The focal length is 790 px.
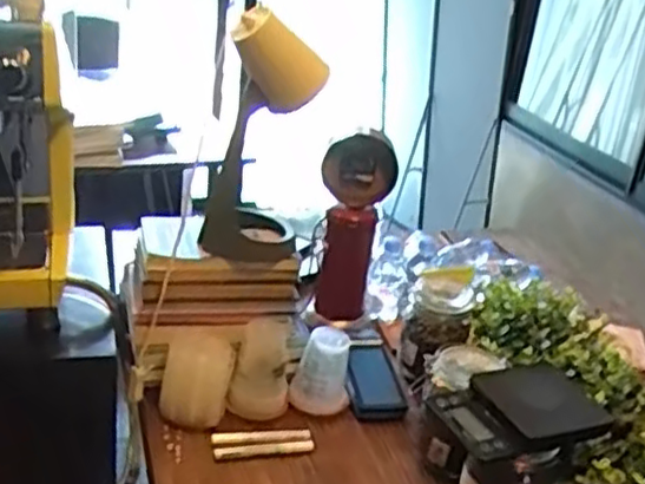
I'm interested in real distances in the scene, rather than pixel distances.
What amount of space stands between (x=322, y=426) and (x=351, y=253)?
0.335 m

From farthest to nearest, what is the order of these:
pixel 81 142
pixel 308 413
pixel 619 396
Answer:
pixel 81 142 > pixel 308 413 > pixel 619 396

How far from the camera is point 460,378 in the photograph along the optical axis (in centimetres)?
110.8

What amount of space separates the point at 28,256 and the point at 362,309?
1.953 ft

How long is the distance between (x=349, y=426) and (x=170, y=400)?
0.272 metres

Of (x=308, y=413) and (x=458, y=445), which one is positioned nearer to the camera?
(x=458, y=445)

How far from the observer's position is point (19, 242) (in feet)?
4.039

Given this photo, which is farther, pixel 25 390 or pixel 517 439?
pixel 25 390

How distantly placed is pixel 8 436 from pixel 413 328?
0.697 metres

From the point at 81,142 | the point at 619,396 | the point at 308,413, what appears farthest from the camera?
the point at 81,142

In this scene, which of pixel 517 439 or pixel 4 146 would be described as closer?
pixel 517 439

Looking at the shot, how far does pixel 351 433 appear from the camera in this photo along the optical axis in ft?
3.859

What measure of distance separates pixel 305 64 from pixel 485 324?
497 millimetres

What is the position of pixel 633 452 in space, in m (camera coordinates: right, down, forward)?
(0.382, 0.259, 0.990)

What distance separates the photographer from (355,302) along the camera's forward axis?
1.449 m

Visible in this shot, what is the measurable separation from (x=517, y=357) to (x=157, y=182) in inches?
67.83

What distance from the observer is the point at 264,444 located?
3.699 feet

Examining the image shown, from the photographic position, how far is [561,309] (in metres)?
1.206

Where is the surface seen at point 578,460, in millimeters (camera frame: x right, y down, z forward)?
(320, 274, 1004)

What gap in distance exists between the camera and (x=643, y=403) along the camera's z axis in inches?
41.15

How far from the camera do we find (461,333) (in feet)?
4.244

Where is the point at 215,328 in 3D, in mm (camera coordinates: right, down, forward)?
(-166, 134, 1213)

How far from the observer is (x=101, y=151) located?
2.139 meters
